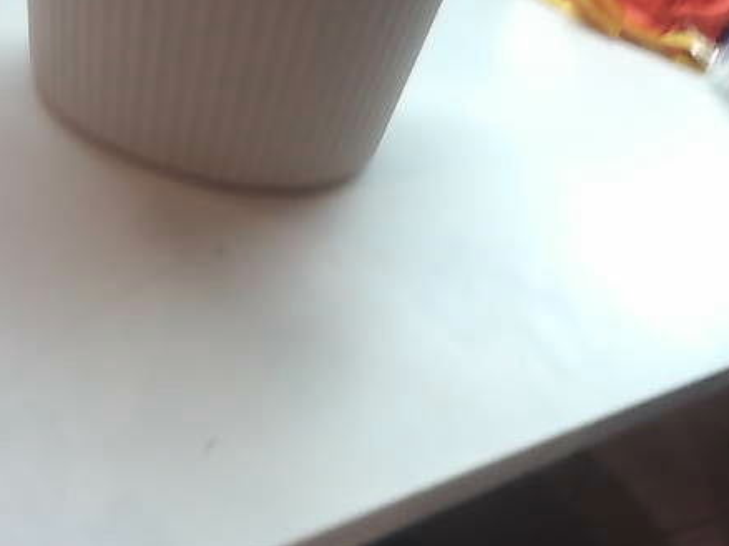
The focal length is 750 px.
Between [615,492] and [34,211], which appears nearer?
[34,211]

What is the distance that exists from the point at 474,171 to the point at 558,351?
16.3cm

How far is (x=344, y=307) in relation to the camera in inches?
13.36

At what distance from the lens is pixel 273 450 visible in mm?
265

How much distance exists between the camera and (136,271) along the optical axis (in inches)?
12.50

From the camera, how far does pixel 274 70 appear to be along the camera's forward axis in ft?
1.110

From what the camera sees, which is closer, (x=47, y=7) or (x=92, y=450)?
(x=92, y=450)

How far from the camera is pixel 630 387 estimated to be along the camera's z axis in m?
0.354

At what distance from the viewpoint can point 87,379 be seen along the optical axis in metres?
0.267

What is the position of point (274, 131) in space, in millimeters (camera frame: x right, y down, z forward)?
(-42, -66, 362)

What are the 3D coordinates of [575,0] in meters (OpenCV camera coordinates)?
(0.238, -0.306, 0.853)

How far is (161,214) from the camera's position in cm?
35.2

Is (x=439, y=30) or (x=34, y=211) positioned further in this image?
(x=439, y=30)

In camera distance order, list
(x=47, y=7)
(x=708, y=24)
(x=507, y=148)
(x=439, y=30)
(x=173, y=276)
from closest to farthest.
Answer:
(x=173, y=276)
(x=47, y=7)
(x=507, y=148)
(x=439, y=30)
(x=708, y=24)

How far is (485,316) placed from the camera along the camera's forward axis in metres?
0.365

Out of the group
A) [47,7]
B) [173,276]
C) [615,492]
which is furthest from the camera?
[615,492]

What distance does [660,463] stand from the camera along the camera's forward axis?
1.419 m

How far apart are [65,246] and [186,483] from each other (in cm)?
12.4

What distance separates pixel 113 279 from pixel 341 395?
103 millimetres

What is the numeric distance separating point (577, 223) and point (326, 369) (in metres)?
0.235

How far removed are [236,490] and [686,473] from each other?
1385mm

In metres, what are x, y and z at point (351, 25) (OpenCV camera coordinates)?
(-0.005, -0.108, 0.335)

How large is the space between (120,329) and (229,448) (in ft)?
0.218
